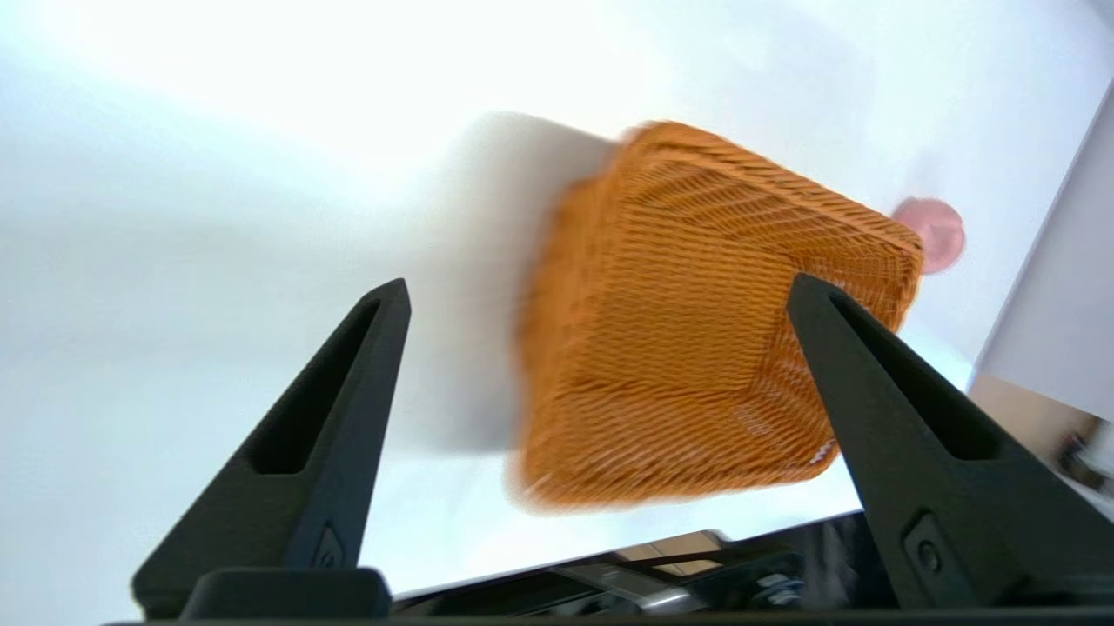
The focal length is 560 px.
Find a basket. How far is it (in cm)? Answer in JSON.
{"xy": [706, 330], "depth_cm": 40.7}
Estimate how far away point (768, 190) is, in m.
0.277
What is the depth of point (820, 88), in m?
0.400
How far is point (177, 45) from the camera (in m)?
0.213
